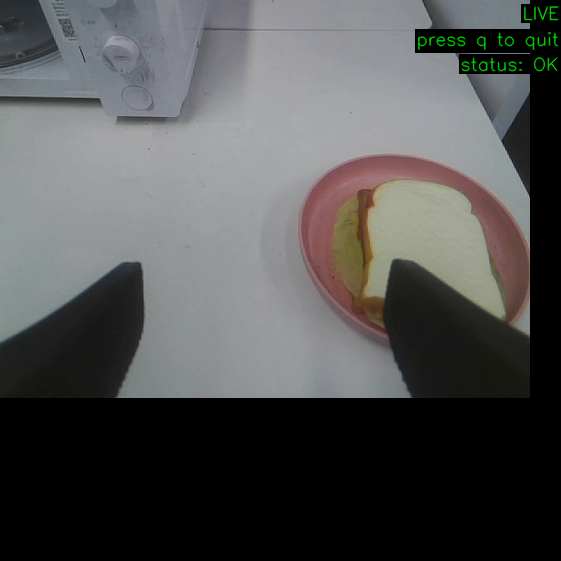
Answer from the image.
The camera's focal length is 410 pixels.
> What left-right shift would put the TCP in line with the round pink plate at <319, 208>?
62 mm to the right.
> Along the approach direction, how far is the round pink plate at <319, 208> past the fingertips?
284 mm.
